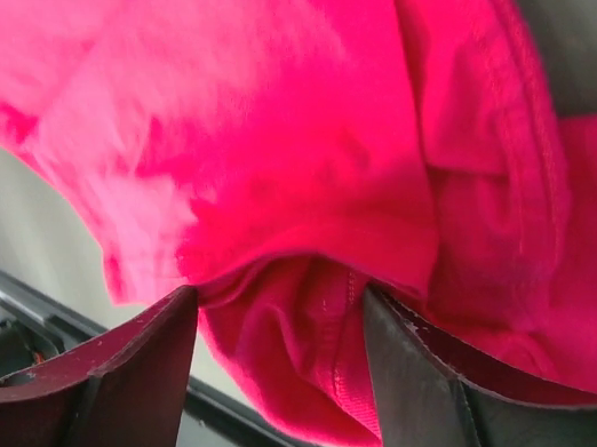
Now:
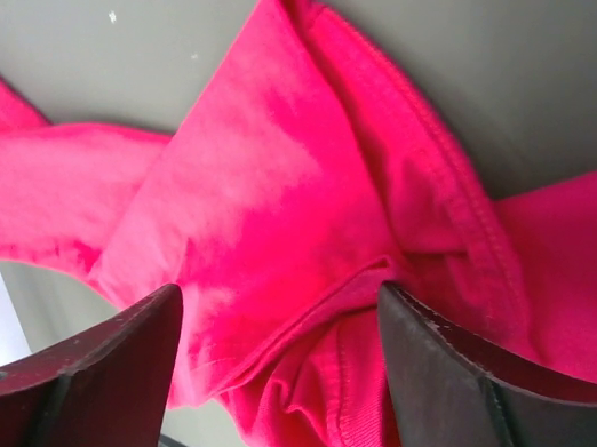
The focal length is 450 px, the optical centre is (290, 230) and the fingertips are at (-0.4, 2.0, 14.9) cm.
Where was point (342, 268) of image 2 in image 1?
[348, 176]
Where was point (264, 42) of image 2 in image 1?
out of view
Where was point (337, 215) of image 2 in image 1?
[353, 111]
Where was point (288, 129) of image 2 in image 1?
out of view
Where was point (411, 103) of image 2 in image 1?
out of view
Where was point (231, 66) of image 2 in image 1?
out of view
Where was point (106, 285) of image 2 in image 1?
[44, 161]
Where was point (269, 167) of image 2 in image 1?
[272, 37]
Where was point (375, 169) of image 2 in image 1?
[412, 59]
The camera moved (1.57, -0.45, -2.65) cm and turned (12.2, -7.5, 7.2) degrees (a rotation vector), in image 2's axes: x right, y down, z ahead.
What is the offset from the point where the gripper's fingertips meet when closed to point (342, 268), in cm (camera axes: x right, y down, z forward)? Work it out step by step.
Same point in image 1: (348, 176)
Lens distortion: small
Corrected for the turn = (348, 176) rotated by (-12.2, 7.5, -7.2) degrees = (408, 261)
Disparity in x = 408 − 342 = 66 px
Pixels from centre = 408 − 290 = 118 px
Depth = (focal length × move right − pixels from centre × move ahead) / disparity = (450 × 1.57 − 118 × (-2.65)) / 66 = (706.5 − (-312.7)) / 66 = 1019.2 / 66 = 15.4 cm
Right of the camera = (x − centre x) × depth / focal length = (342 − 290) × 15.4 / 450 = 1.8 cm
Down from the camera = (y − centre y) × depth / focal length = (268 − 230) × 15.4 / 450 = 1.3 cm
From the fingertips = (right, down, depth) − fingertips = (1.8, 1.3, 15.4) − (-0.4, 2.0, 14.9) = (2.2, -0.7, 0.5) cm
Between the fingers? maybe
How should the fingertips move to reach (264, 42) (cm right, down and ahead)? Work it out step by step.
Same point in image 1: out of view, so can't triangulate
Depth by eye ≈ 15.6 cm
Right of the camera = (x − centre x) × depth / focal length = (264 − 290) × 15.6 / 450 = -0.9 cm
Down from the camera = (y − centre y) × depth / focal length = (42 − 230) × 15.6 / 450 = -6.5 cm
From the fingertips = (right, down, depth) − fingertips = (-0.9, -6.5, 15.6) − (-0.4, 2.0, 14.9) = (-0.5, -8.5, 0.7) cm
Between the fingers? no
